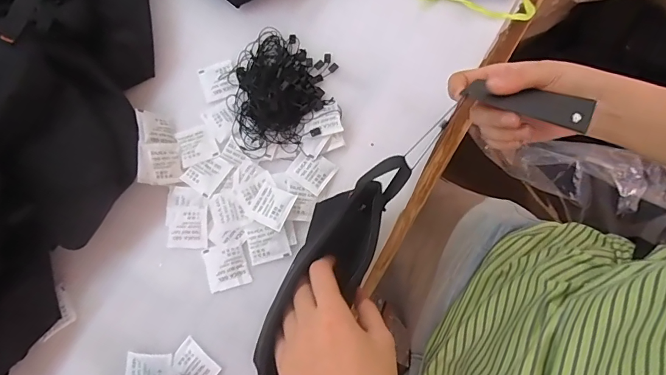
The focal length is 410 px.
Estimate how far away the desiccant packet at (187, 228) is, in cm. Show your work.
Edges: (187, 206), (187, 248)
Real size: about 4.1 cm
Size in pixels = 248 - 206 = 42 px
Distance = focal length * real size / size in pixels = 410 * 4.1 / 42 = 40.0 cm
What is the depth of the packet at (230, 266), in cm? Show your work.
Edges: (218, 245), (231, 288)
Real size: about 4.3 cm
Size in pixels = sqrt((231 - 218)^2 + (288 - 245)^2) = 45 px
Distance = focal length * real size / size in pixels = 410 * 4.3 / 45 = 39.2 cm
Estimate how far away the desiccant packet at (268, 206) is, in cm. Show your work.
Edges: (280, 189), (262, 224)
Real size: about 3.9 cm
Size in pixels = sqrt((280 - 262)^2 + (224 - 189)^2) = 39 px
Distance = focal length * real size / size in pixels = 410 * 3.9 / 39 = 41.0 cm
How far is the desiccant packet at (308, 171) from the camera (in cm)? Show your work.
Edges: (295, 158), (328, 182)
Real size: about 4.2 cm
Size in pixels = sqrt((328 - 295)^2 + (182 - 158)^2) = 41 px
Distance = focal length * real size / size in pixels = 410 * 4.2 / 41 = 42.0 cm
